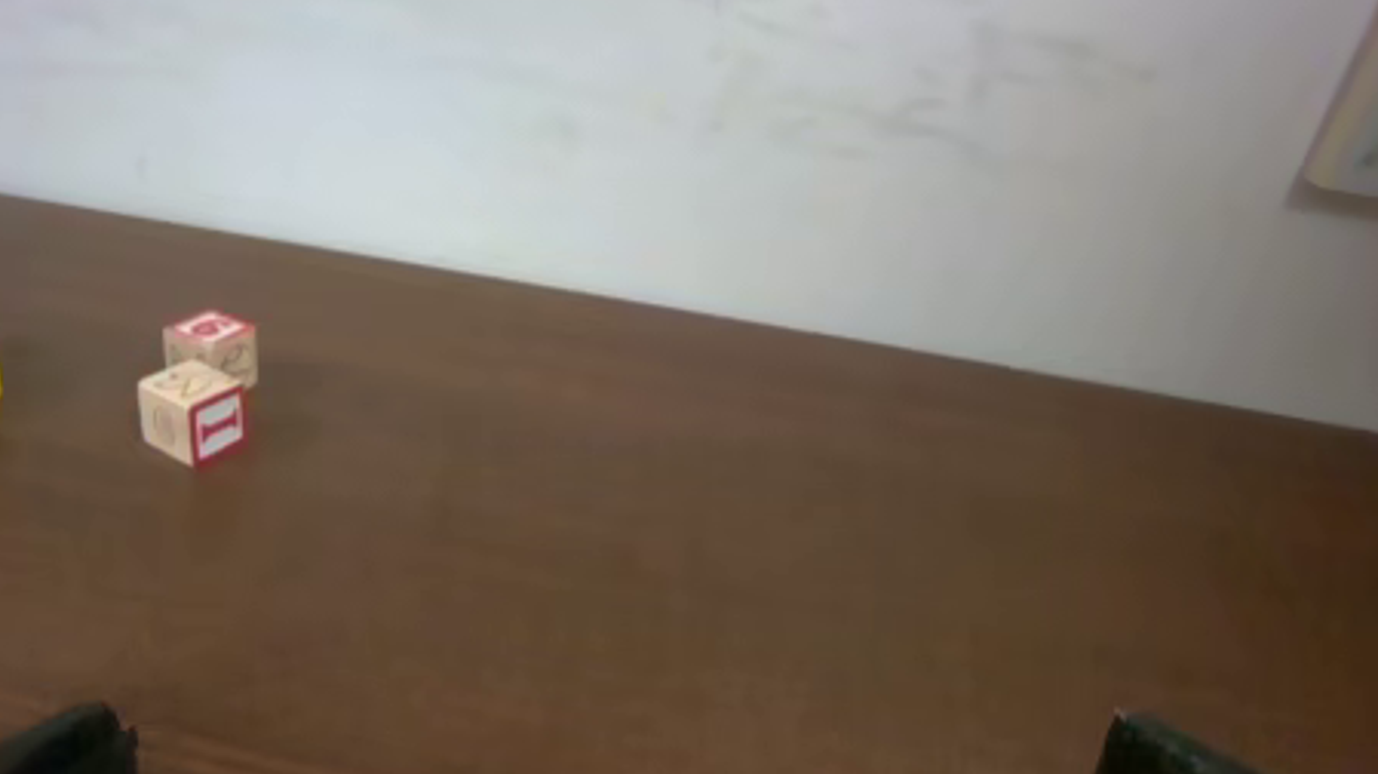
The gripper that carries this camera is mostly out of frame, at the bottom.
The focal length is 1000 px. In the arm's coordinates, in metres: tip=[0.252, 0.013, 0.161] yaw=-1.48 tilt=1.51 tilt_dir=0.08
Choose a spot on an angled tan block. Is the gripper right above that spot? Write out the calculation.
Angled tan block: pixel (191, 394)
Where the gripper would land: below the picture
Gap right in the picture ≈ -0.157 m
Gap up in the picture ≈ 0.295 m
Picture right, in the arm's axes = (cos(yaw), sin(yaw)) = (cos(-1.48), sin(-1.48)) = (0.091, -0.996)
Picture up, in the arm's axes = (-sin(yaw), cos(yaw)) = (0.996, 0.091)
Move = gap right × picture right + gap up × picture up = -0.157 × (0.091, -0.996) + 0.295 × (0.996, 0.091) = (0.280, 0.183) m
New position = tip + move = (0.252, 0.013) + (0.280, 0.183) = (0.532, 0.196) m
Distance to move = √(0.280² + 0.183²) = 0.334 m
Lined up (within 0.02 m)? 0.334 ≥ 0.02, so no
